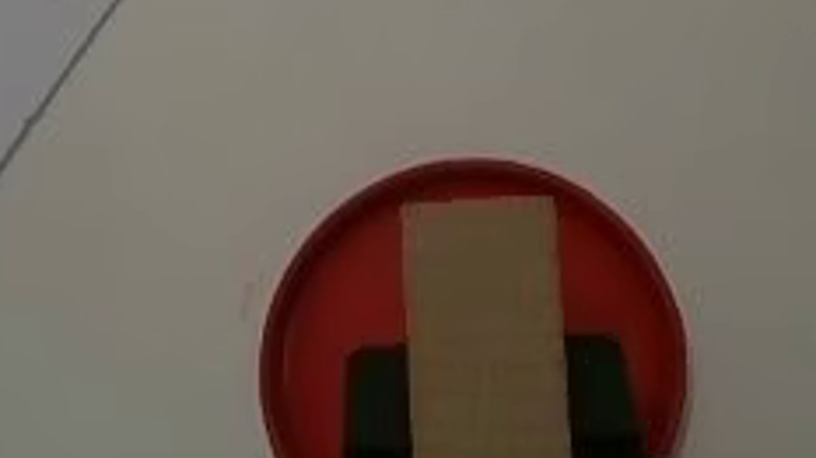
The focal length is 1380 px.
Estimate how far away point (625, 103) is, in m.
0.229
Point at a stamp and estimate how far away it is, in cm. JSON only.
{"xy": [485, 396], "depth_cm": 15.4}
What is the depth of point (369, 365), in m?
0.163
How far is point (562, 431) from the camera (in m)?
0.152
